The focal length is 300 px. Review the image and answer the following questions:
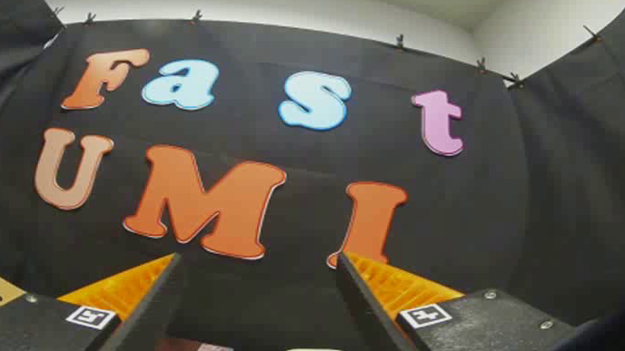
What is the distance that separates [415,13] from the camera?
7.344 feet

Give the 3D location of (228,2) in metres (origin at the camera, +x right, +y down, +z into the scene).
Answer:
(-0.584, -1.501, 1.819)

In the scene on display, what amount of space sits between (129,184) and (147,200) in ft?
0.269

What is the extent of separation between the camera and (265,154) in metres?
0.778

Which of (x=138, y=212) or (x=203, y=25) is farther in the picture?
(x=203, y=25)

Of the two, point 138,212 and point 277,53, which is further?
point 277,53

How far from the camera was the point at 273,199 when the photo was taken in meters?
0.742

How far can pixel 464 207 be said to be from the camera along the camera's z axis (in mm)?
816

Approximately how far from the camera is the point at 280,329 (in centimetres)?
64.0

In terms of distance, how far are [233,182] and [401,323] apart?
695 mm

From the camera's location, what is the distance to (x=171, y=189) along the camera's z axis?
70.9cm

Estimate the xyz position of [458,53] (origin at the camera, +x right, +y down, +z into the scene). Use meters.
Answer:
(1.341, -1.182, 2.197)

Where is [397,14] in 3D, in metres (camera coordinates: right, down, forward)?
(0.813, -1.581, 2.176)

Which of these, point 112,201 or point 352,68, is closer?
point 112,201

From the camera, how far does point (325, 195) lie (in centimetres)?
76.5

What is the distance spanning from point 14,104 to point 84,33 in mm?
466

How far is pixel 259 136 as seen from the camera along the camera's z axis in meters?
0.792

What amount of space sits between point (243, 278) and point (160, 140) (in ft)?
1.604

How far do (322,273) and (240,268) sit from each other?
0.202 metres

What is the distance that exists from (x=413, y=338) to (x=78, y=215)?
89.3 cm

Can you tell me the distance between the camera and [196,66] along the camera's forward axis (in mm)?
844
